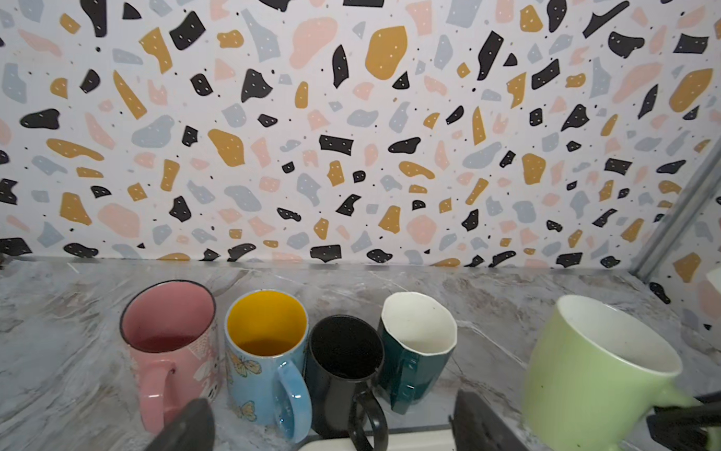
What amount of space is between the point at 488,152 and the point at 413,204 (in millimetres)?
144

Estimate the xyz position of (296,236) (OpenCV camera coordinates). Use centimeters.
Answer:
(-11.4, 1.9, 60.6)

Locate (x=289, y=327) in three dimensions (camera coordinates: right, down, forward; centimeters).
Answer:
(-8.2, 10.6, 39.1)

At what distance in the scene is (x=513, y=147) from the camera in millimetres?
595

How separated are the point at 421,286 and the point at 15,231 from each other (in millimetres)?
646

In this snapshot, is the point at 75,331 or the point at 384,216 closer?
the point at 75,331

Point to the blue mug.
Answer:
(265, 354)

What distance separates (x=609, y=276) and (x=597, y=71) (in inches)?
15.24

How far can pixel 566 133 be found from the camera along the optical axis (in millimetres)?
599

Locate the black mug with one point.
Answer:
(344,371)

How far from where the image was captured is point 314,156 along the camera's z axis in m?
0.54

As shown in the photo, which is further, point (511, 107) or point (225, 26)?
point (511, 107)

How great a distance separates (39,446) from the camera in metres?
0.33

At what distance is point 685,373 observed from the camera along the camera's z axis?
0.57m

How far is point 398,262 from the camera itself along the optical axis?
26.85 inches

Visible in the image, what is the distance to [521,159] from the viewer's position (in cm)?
60.9

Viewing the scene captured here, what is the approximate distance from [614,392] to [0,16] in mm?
678

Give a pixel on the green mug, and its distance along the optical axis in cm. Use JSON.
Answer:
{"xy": [593, 376], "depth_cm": 26.7}

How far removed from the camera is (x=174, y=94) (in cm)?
44.5

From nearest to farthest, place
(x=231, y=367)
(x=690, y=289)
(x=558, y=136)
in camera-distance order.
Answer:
(x=231, y=367), (x=558, y=136), (x=690, y=289)
